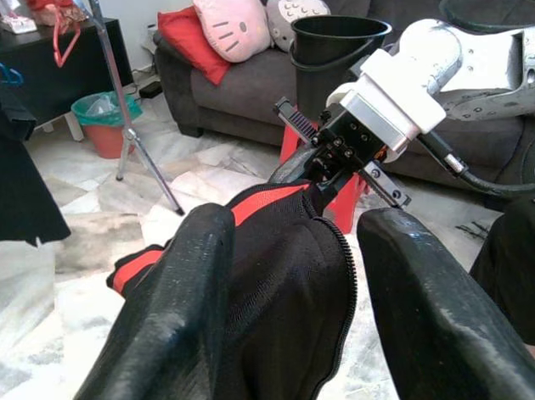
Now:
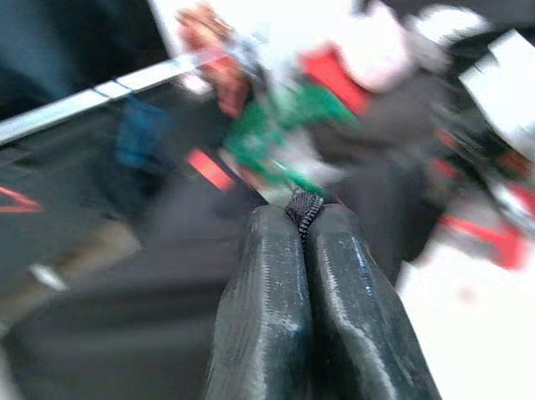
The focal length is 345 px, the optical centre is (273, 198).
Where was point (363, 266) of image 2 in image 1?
on the gripper
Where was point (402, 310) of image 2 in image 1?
on the gripper
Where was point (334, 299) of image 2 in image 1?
on the gripper
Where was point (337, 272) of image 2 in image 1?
on the gripper
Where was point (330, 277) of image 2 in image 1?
on the gripper
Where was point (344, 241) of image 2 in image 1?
on the gripper
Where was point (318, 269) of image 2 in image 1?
on the gripper
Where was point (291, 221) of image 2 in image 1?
on the gripper
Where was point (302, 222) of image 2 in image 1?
on the gripper
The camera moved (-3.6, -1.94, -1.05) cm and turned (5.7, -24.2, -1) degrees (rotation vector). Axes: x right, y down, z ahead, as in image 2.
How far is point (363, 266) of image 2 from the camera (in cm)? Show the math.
Same point in image 1: it moves with the camera, so can't triangulate
Estimated depth ≈ 6.1 cm
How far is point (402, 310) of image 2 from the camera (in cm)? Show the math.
Same point in image 1: it moves with the camera, so can't triangulate
Estimated depth ≈ 6.0 cm
